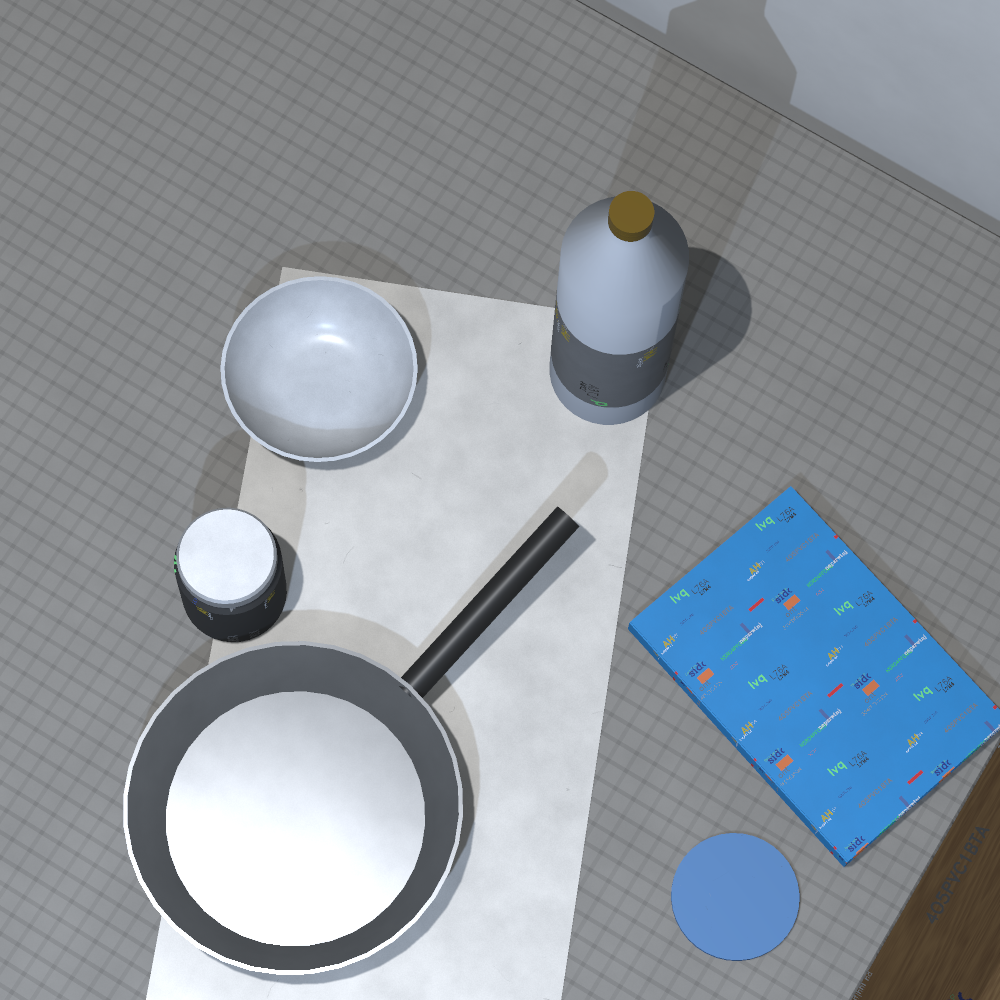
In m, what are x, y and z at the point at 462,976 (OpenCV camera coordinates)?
(-0.027, 0.338, 2.319)

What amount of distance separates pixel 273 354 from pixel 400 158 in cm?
18.8

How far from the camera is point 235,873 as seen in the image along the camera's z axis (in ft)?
7.66

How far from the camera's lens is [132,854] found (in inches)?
90.35

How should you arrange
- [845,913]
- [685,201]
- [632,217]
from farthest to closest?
[685,201] → [845,913] → [632,217]

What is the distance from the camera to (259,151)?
98.61 inches

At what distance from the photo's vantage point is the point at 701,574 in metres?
2.39

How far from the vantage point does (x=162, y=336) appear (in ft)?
8.07

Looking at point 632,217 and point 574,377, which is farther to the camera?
point 574,377

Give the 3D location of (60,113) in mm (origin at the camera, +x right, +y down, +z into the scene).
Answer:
(-337, -297, 2511)

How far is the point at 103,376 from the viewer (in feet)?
8.03

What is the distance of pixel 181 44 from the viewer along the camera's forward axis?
2.53 m

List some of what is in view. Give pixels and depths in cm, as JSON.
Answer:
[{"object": "book", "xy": [817, 675], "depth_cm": 237.1}, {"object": "pan", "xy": [307, 792], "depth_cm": 235.2}]

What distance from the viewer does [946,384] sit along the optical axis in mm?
2459

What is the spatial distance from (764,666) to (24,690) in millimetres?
537

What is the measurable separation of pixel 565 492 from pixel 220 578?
0.28 m

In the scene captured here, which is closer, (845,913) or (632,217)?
(632,217)

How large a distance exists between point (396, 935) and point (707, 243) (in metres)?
0.59
